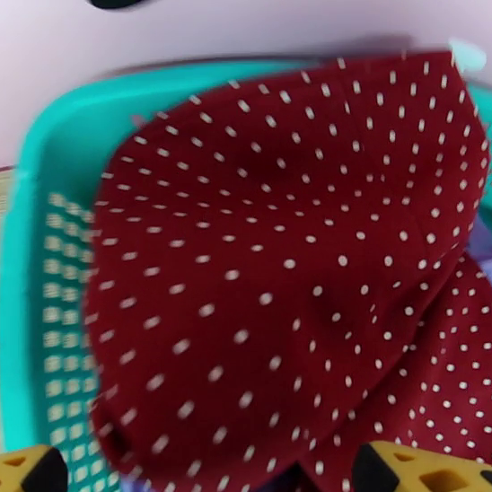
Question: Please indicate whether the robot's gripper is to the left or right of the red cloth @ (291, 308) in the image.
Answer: left

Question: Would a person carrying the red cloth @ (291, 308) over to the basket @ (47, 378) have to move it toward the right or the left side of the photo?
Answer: left

